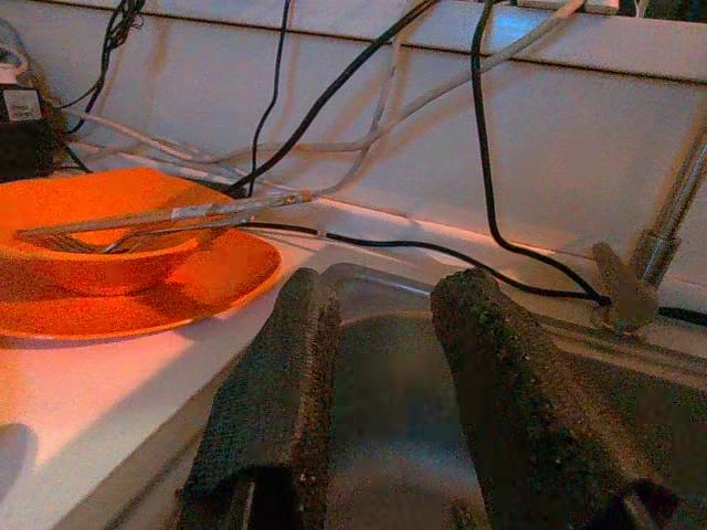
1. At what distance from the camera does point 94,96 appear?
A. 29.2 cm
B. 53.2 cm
B
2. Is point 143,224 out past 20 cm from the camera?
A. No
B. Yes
B
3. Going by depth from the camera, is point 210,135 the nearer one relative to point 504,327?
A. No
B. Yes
A
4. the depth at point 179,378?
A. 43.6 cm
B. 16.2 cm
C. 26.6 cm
C
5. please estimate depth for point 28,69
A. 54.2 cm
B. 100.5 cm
A
